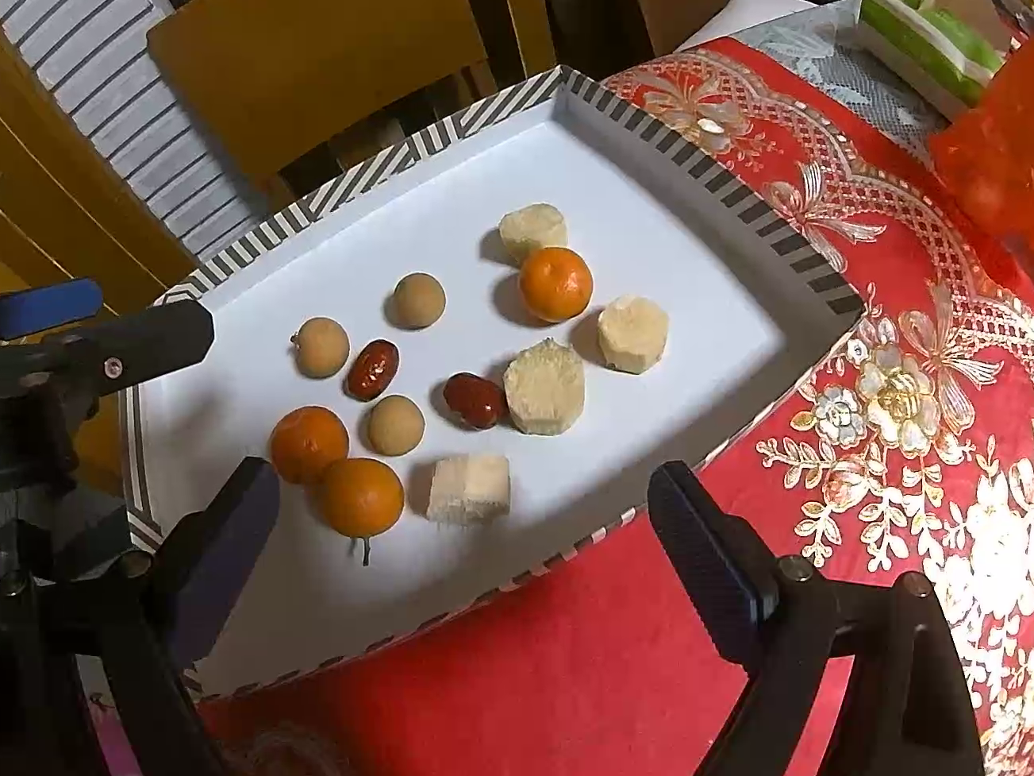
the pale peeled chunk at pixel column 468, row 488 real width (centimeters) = 3
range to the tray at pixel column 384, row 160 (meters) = 0.27
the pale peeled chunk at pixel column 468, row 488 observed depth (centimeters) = 17
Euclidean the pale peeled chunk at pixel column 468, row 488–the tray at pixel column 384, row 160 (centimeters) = 19
